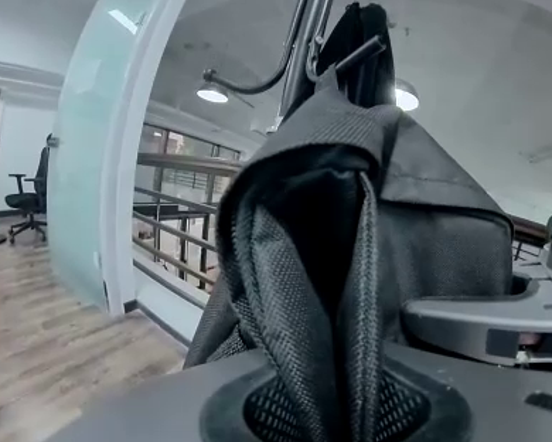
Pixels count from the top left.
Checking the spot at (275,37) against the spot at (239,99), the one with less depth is the spot at (275,37).
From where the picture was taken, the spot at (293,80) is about twenty-four centimetres away.
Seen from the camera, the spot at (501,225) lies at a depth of ten centimetres.
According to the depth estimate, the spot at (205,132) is four hundred eighty-two centimetres from the camera.
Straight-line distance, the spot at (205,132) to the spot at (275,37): two hundred sixty-three centimetres.
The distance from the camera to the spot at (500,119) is two hundred forty-one centimetres.
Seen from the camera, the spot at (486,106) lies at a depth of two hundred thirty-nine centimetres.
